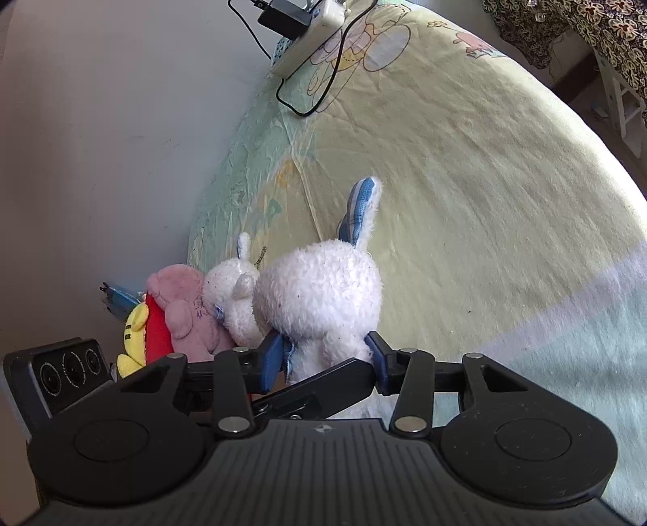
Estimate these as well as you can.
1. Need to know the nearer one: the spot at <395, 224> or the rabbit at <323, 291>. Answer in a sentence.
The closer one is the rabbit at <323, 291>.
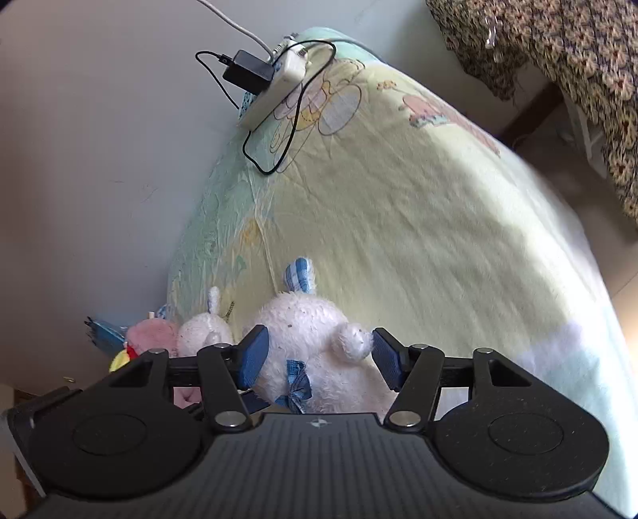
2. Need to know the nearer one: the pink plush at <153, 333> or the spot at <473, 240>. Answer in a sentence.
The closer one is the spot at <473, 240>.
